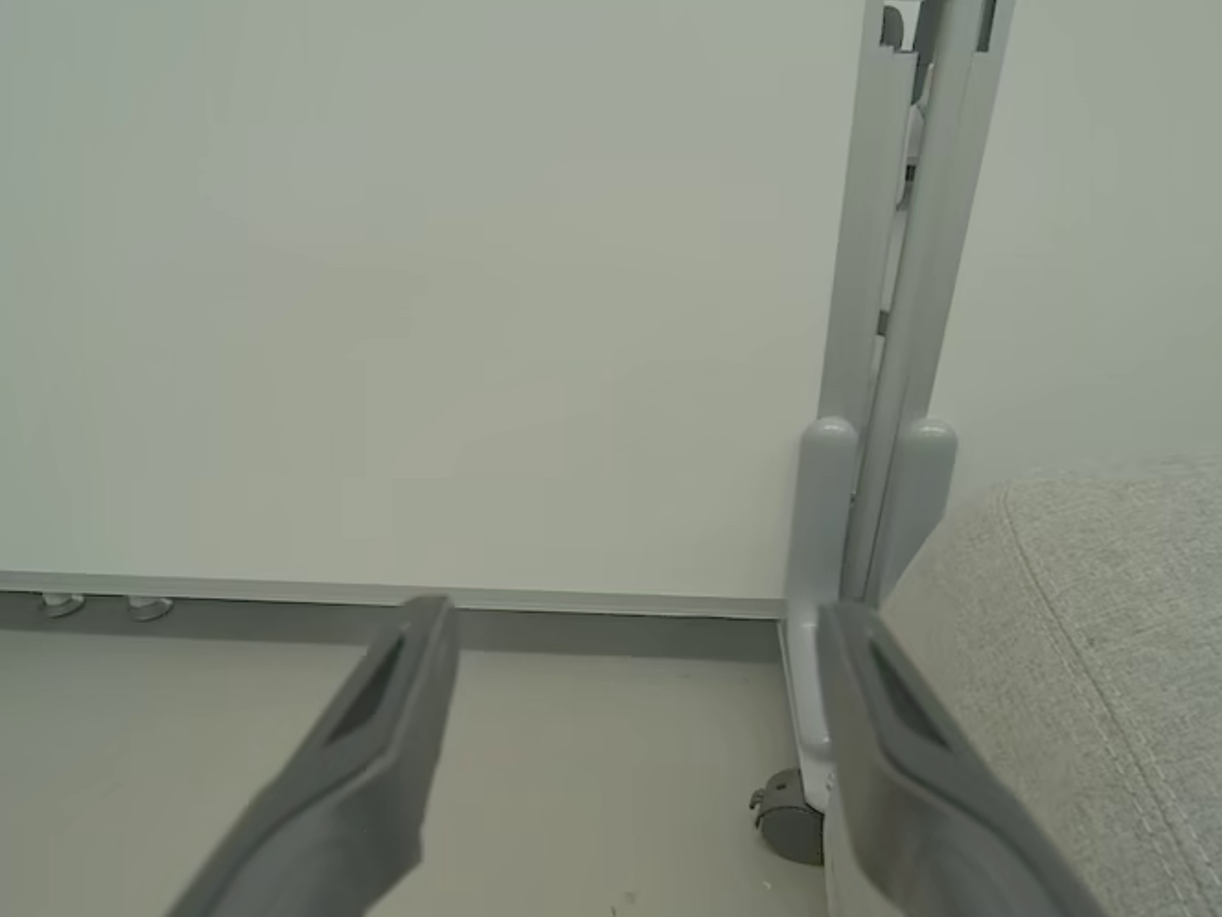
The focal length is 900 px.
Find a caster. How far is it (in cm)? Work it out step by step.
Pixel: (786, 816)
Opposite edges: (768, 783), (813, 864)
Apparent size = sqrt((813 - 768)^2 + (864 - 783)^2) = 93 px
Real size ≈ 5.9 cm
Distance = focal length * real size / apparent size = 900 * 5.9 / 93 = 57.1 cm
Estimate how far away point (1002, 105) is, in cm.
51.9
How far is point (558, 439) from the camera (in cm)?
65.5
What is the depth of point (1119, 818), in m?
0.23
